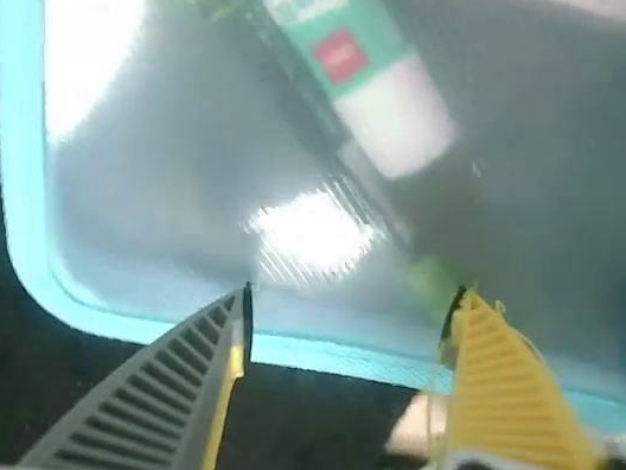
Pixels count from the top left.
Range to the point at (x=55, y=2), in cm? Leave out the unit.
12
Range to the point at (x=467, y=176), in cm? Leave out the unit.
14
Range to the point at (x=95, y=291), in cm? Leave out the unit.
16
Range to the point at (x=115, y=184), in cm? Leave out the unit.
14
